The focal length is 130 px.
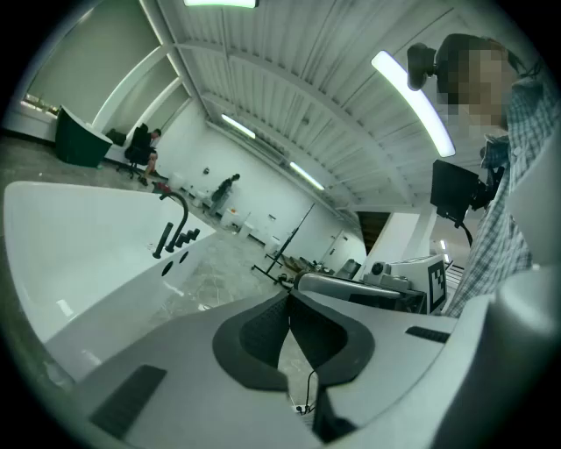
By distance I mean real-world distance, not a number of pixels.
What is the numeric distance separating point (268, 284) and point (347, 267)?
2.888m

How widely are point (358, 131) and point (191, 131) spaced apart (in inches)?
203.60

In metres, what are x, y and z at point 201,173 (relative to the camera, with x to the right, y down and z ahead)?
(-3.096, -1.915, 4.342)

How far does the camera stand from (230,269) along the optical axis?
82.19 inches

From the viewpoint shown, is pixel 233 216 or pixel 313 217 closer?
pixel 233 216

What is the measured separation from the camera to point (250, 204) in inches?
189.43

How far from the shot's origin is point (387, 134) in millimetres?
1432

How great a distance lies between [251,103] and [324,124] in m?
1.918

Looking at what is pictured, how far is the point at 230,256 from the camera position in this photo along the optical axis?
2.528m

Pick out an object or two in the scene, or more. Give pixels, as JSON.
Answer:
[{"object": "bathtub", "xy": [53, 245]}]

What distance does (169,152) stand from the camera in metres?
3.290

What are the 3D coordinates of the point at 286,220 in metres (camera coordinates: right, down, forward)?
(0.106, -0.132, 5.074)

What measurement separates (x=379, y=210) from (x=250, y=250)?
3.594 m

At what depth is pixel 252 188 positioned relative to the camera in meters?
4.739

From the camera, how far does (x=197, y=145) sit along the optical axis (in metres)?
4.156

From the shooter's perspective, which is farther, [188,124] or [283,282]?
[188,124]

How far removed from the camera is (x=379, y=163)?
1.798 m

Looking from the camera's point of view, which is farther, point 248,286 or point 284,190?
point 284,190
